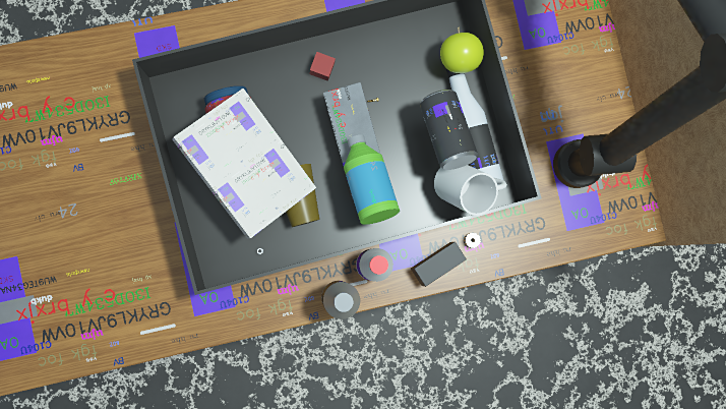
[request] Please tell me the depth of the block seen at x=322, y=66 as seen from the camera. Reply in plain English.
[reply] Its depth is about 1.46 meters.
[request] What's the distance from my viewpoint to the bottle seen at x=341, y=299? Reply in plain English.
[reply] The camera is 1.30 meters from the bottle seen at x=341, y=299.
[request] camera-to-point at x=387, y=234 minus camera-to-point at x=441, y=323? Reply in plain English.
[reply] -0.68 meters.
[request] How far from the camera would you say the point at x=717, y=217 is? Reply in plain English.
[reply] Maybe 1.33 meters.
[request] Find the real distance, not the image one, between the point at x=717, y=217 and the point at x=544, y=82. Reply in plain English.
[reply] They're about 0.40 meters apart.
